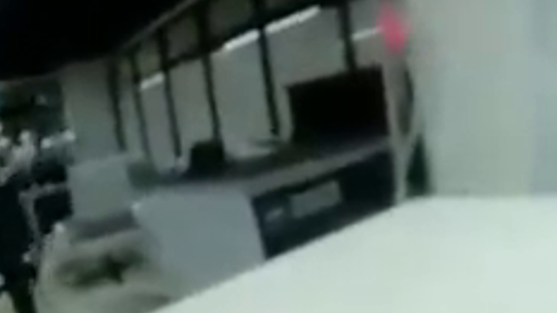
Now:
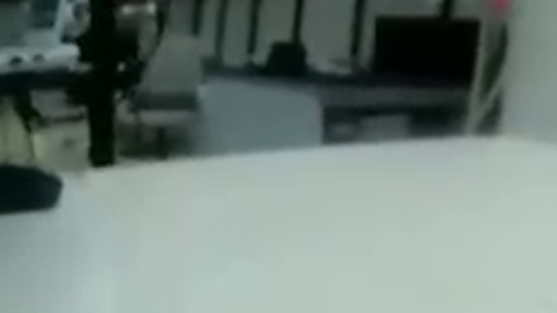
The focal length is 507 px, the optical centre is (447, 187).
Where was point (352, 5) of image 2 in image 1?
[261, 79]
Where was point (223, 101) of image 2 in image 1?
[158, 216]
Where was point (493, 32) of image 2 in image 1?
[396, 74]
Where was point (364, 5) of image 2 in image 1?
[272, 76]
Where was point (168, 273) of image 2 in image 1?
out of view
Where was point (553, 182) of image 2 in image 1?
[457, 254]
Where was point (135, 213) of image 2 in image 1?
out of view
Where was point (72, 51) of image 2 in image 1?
out of view
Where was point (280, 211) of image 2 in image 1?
out of view
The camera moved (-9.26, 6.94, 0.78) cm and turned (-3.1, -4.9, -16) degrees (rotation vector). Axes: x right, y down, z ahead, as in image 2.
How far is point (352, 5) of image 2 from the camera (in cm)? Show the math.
Same point in image 1: (261, 79)
Lens distortion: too large to triangulate
Estimated depth ≈ 388.5 cm
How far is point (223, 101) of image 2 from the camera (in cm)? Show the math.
Same point in image 1: (158, 216)
Lens distortion: too large to triangulate
Estimated depth ≈ 237.1 cm
